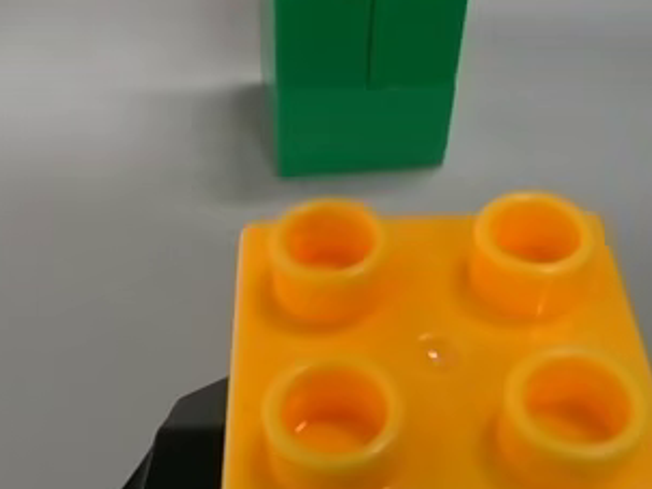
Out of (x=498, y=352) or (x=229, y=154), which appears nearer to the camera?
(x=498, y=352)

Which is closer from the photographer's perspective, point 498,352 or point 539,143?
point 498,352

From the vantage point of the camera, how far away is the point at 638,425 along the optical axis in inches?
2.32

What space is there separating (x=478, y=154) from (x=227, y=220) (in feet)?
0.163

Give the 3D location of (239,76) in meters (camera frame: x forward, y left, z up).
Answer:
(0.179, 0.018, 0.034)

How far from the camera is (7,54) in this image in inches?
7.15

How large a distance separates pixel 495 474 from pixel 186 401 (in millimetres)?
34

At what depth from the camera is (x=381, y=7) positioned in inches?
5.35

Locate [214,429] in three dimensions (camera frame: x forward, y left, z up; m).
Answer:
(0.076, 0.010, -0.017)

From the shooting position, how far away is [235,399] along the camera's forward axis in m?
0.066

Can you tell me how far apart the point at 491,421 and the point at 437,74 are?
0.092 m

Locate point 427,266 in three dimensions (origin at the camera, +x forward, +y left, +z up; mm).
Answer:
(74, -9, -2)

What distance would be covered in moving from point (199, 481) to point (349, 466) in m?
0.018

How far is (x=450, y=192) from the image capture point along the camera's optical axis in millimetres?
154

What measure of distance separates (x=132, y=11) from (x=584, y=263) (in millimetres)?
150

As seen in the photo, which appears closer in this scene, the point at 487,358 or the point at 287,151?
the point at 487,358

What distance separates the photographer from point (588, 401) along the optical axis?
6.3 cm

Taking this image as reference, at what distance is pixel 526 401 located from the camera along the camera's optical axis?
63mm

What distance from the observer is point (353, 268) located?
69mm

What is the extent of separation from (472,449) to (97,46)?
0.485 ft

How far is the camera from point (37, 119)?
0.166m
